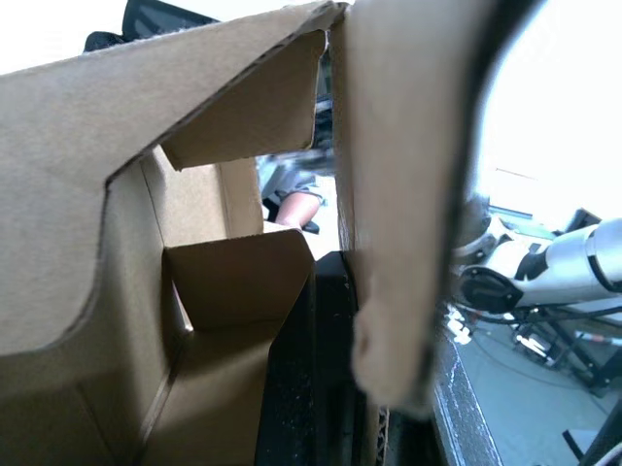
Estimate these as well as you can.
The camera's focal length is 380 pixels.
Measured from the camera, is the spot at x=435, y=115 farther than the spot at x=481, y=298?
nope
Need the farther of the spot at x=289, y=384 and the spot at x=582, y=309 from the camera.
spot at x=582, y=309
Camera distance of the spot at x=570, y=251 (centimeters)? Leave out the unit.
32.9
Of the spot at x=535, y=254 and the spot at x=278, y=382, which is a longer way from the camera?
spot at x=535, y=254
